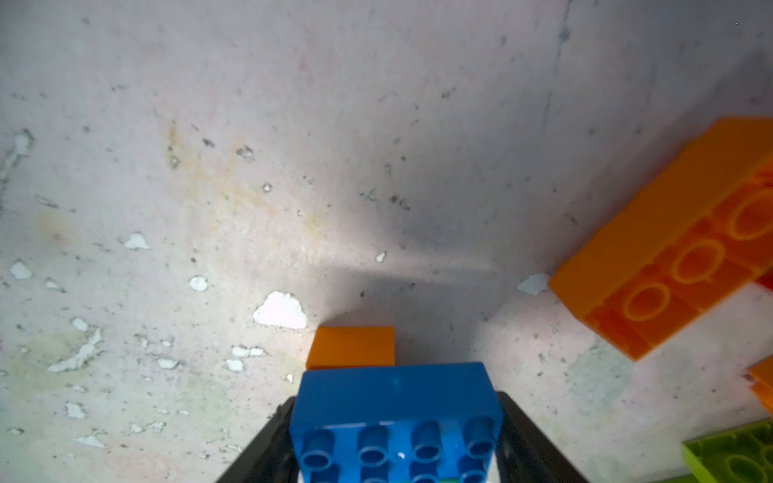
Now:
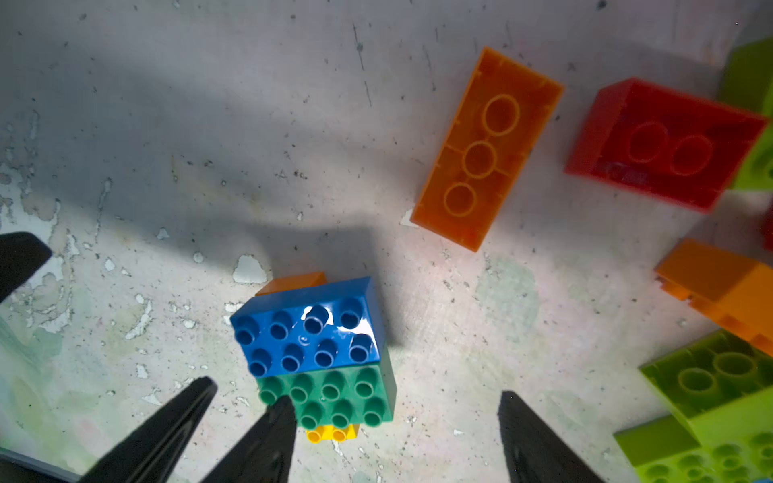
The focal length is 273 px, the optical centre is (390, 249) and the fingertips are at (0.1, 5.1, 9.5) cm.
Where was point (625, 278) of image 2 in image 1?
[718, 372]
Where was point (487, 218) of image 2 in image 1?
[668, 329]
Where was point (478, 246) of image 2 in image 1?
[639, 355]
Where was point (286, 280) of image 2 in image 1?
[344, 338]
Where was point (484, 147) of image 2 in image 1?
[711, 249]
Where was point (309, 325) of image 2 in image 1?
[424, 453]
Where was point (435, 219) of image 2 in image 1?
[604, 318]
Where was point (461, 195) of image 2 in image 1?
[649, 298]
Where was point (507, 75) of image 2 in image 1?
out of view
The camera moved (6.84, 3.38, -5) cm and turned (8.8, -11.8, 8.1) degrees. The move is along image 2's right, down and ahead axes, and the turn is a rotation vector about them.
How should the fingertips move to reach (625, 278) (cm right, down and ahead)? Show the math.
Same point in image 1: (718, 372)
Lens distortion: small
Corrected for the turn = (718, 372) rotated by (-8.8, 11.8, -8.1) degrees = (982, 411)
Disparity in x = 982 - 625 = 357 px
Pixels from centre = 982 - 390 = 592 px
Depth = (focal length · move right - pixels from centre · move ahead) / disparity = (273 · 6.84 - 592 · (-5)) / 357 = (1867.32 - (-2960)) / 357 = 4827.32 / 357 = 13.5 cm
Right of the camera ≈ 11.7 cm
Down from the camera ≈ 1.3 cm
From the fingertips = (right, down, depth) - fingertips = (11.7, 1.3, 13.5) - (0.1, 5.1, 9.5) = (11.6, -3.8, 4.0) cm
Between the fingers? no
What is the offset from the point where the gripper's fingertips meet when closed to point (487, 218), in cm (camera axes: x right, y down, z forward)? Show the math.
Same point in image 1: (668, 329)
Lens distortion: small
Corrected for the turn = (668, 329) rotated by (-8.8, 11.8, -8.1) degrees = (857, 349)
Disparity in x = 857 - 487 = 370 px
Pixels from centre = 857 - 390 = 467 px
Depth = (focal length · move right - pixels from centre · move ahead) / disparity = (273 · 6.84 - 467 · (-5)) / 370 = (1867.32 - (-2335)) / 370 = 4202.32 / 370 = 11.4 cm
Right of the camera = (x - centre x) · depth / focal length = (487 - 390) · 11.4 / 273 = 4.1 cm
Down from the camera = (y - centre y) · depth / focal length = (218 - 249) · 11.4 / 273 = -1.3 cm
From the fingertips = (right, down, depth) - fingertips = (4.1, -1.3, 11.4) - (0.1, 5.1, 9.5) = (4.0, -6.4, 1.9) cm
Between the fingers? no
